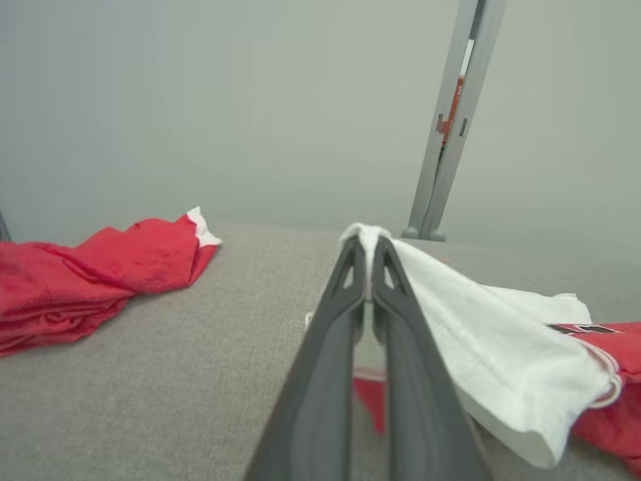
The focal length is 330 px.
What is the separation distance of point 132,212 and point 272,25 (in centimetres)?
50.8

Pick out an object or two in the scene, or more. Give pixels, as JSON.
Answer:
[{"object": "white sleeve", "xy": [498, 355]}]

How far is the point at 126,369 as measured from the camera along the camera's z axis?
245 millimetres

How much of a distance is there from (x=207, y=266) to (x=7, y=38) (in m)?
0.663

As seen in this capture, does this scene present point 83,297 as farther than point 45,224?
No

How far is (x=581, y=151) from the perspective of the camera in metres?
0.623

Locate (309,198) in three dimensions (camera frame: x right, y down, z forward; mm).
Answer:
(-24, -95, 727)

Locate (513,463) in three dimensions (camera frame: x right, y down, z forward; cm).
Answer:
(12.3, 14.4, 19.5)

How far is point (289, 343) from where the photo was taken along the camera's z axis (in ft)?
0.881

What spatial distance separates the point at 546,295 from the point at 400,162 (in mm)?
410

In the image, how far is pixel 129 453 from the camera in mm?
199

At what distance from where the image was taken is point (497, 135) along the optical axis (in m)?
0.626

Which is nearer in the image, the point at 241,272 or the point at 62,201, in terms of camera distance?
the point at 241,272

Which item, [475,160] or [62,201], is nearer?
[475,160]

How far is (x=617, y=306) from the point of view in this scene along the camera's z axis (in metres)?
0.336

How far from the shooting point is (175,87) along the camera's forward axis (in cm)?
63.3

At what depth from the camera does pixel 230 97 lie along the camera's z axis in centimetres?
63.5

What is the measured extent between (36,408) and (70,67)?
66.3 cm
